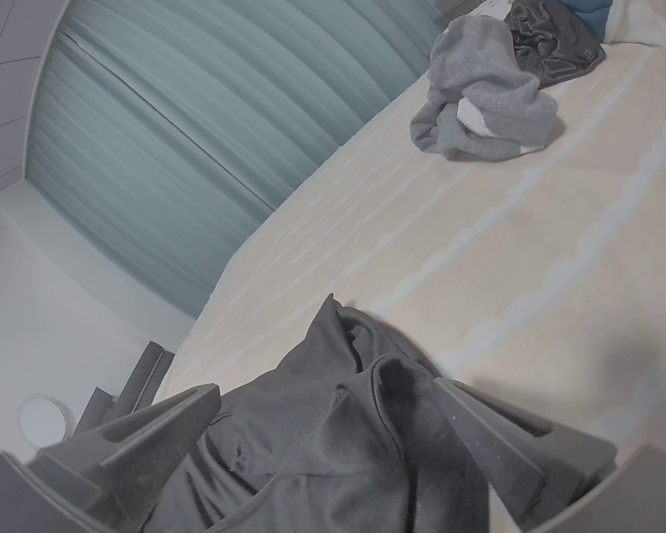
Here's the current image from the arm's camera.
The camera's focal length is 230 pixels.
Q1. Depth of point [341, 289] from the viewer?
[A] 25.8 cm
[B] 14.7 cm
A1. A

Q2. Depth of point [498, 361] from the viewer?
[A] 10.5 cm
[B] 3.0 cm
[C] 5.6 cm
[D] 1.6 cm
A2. A

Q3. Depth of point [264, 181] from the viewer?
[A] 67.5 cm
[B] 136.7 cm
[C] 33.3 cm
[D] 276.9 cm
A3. B

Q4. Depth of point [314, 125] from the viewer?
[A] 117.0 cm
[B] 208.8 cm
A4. A

